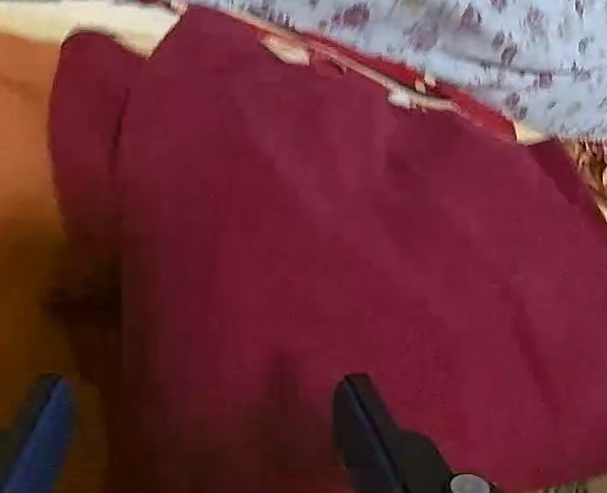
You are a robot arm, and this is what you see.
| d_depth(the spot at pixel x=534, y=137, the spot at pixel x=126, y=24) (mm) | 236 |
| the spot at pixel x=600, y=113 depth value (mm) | 613 |
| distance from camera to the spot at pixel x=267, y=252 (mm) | 166 |
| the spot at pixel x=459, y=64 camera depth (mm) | 481 |
